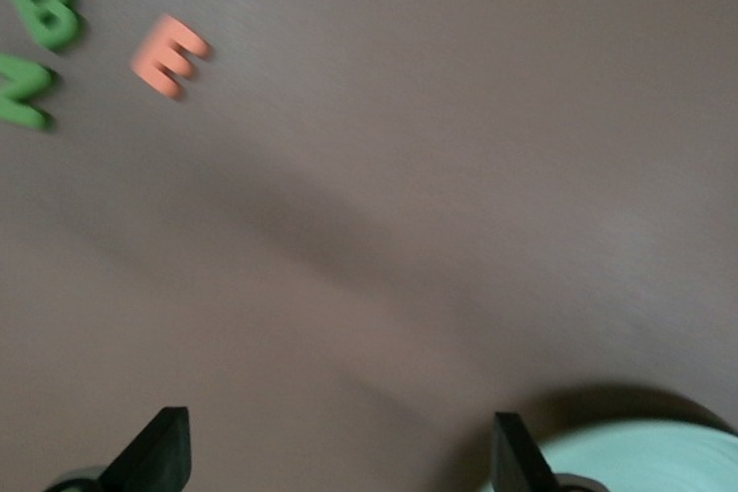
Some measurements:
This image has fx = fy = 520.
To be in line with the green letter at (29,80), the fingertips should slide 15.3 centimetres left.
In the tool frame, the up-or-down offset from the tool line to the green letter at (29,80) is 13.2 centimetres up.
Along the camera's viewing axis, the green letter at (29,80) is 24.1 centimetres out.
